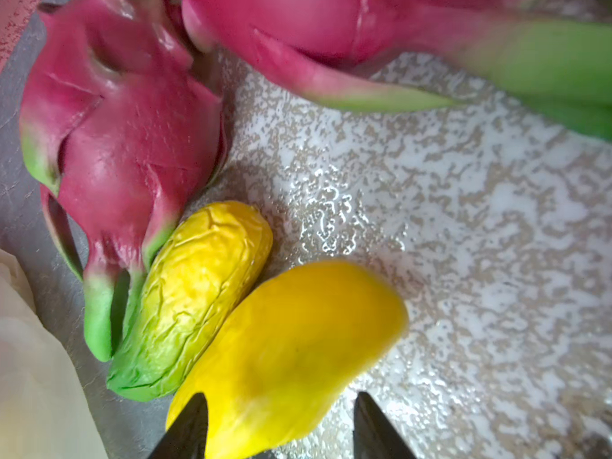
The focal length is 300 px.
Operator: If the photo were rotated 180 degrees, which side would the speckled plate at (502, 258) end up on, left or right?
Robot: left
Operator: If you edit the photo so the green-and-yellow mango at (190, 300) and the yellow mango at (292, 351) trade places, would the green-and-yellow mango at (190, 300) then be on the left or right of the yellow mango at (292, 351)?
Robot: right
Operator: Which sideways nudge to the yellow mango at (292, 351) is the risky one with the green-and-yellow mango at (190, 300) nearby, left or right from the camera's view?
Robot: left
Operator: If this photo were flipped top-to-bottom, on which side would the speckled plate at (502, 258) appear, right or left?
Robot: right
